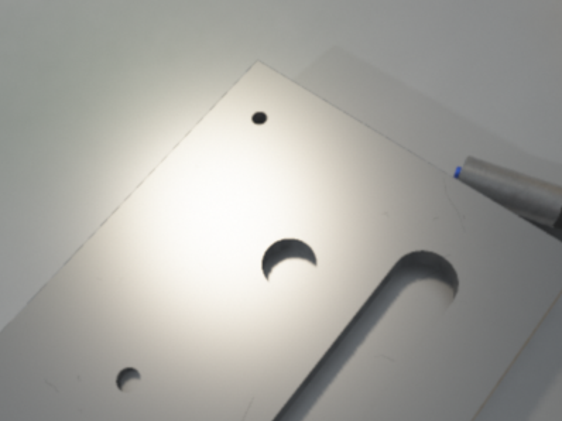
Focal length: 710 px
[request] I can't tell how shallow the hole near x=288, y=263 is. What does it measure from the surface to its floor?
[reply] about 0.6 cm
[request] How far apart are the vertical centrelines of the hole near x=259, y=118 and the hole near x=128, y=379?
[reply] about 7.2 cm
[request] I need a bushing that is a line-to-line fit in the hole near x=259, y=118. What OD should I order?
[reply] about 0.4 cm
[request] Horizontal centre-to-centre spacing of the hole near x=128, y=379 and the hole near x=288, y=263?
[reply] about 4.4 cm
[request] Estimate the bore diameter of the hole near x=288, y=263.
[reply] about 1.3 cm
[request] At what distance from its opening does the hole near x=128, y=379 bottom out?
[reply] about 0.3 cm
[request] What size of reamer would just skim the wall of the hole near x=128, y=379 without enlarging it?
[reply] about 0.6 cm
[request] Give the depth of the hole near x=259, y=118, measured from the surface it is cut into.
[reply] about 0.5 cm
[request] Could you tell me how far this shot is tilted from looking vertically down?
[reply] about 26°
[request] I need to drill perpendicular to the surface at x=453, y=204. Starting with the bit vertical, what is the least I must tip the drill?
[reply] about 0°
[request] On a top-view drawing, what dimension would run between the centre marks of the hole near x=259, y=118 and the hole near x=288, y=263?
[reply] about 4.0 cm
